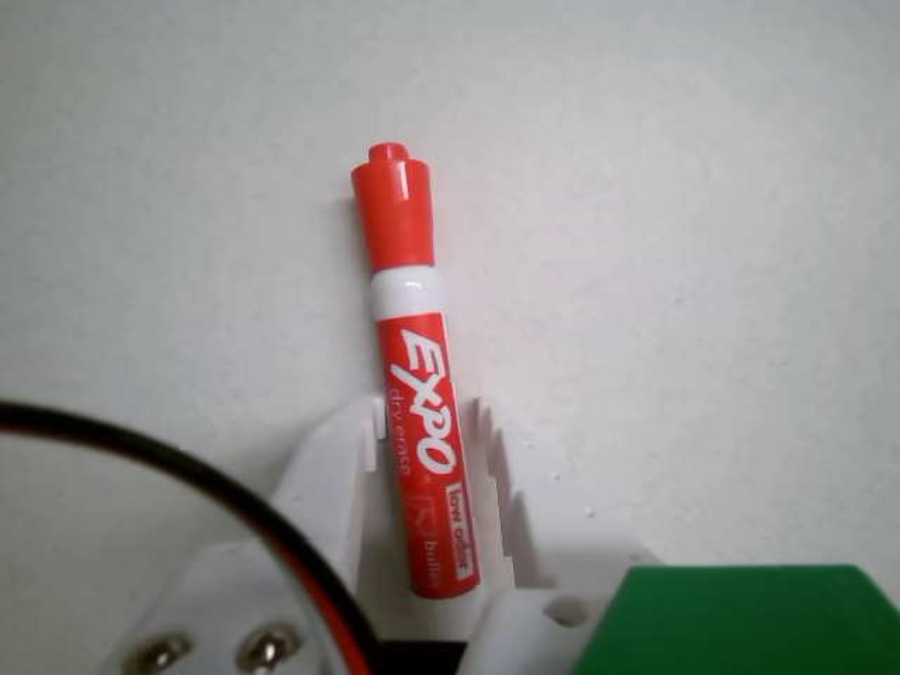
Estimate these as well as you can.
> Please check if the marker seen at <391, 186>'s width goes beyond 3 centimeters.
no
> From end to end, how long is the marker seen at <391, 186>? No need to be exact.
Maybe 11 centimeters.
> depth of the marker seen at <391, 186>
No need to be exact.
It's roughly 12 centimeters from the lens.
